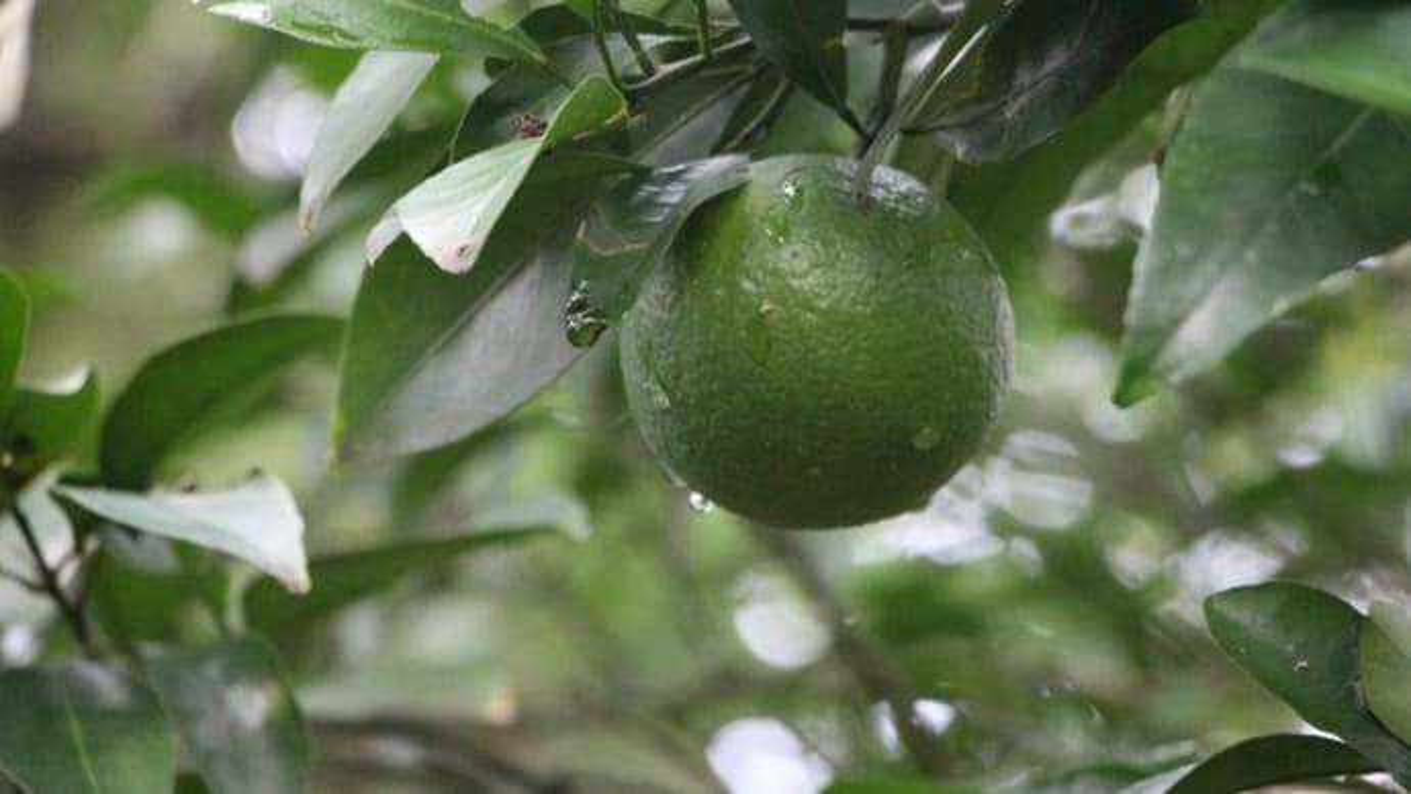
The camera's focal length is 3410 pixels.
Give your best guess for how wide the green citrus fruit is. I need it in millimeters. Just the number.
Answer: 68
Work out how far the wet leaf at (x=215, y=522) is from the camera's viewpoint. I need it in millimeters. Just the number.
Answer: 657
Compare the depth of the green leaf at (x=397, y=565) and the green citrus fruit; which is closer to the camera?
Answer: green citrus fruit
